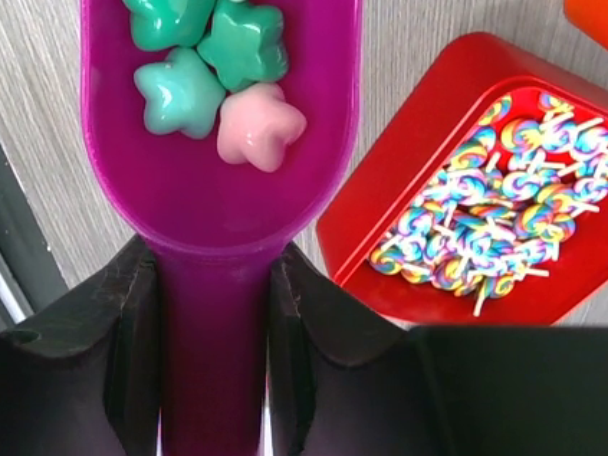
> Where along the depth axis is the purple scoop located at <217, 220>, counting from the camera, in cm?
11.8 cm
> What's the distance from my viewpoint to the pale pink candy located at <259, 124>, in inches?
5.0 in
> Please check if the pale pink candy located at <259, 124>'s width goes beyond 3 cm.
no
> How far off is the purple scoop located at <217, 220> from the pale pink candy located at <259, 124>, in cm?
2.5 cm
